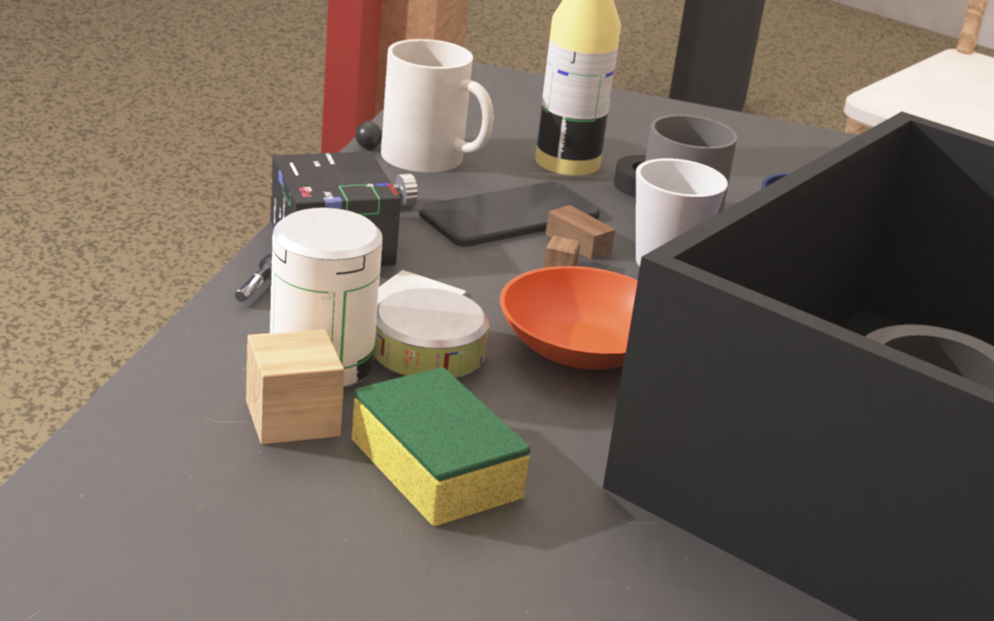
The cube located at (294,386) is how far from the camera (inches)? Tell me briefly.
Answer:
37.1 in from the camera.
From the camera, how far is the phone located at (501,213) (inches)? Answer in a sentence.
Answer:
That's 50.7 in.
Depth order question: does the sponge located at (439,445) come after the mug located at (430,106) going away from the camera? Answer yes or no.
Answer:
no
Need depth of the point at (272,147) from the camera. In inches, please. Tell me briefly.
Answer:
Maybe 116.2 in.
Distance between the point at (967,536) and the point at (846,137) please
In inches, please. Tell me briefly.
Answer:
About 32.9 in, straight-line.
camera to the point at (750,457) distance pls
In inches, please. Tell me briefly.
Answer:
Roughly 34.3 in from the viewpoint.
